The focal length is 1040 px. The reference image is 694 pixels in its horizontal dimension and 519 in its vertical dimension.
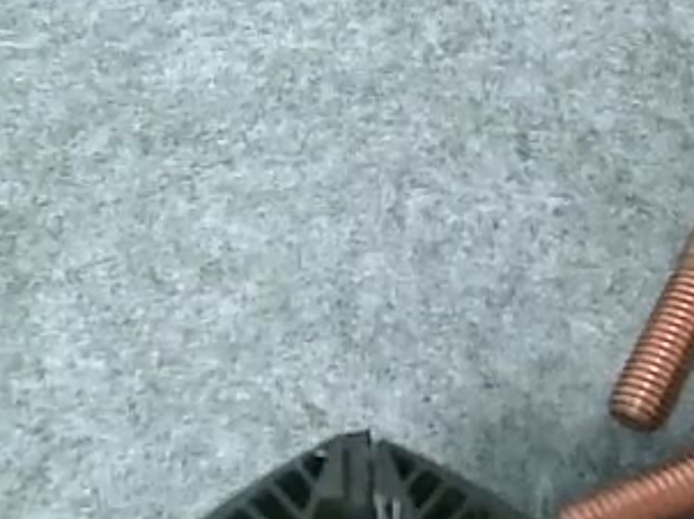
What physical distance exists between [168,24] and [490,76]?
0.07 meters

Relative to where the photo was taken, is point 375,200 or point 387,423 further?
point 375,200

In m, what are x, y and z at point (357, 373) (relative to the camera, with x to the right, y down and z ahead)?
(0.002, 0.020, 0.181)

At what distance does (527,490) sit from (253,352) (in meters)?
0.05

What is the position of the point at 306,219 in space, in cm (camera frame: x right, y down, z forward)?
(-0.8, -0.8, 19.7)

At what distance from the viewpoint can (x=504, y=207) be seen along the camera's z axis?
190mm

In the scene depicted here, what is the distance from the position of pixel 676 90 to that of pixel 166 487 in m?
0.12

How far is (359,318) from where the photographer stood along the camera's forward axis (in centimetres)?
18.5

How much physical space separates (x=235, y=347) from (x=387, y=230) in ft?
0.12

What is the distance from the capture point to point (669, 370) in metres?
0.16

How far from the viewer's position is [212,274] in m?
0.20

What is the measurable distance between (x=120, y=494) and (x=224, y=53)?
0.304 ft

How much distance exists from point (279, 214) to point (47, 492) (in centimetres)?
6.4

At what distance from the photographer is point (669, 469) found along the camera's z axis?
156 mm

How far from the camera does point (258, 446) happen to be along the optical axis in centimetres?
17.8

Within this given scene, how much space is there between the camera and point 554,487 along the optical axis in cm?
16.6

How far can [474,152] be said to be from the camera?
19.7 cm

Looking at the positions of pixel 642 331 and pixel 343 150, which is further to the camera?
pixel 343 150

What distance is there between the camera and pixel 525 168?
19.4cm

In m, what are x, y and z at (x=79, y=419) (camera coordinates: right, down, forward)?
(-0.047, 0.028, 0.186)
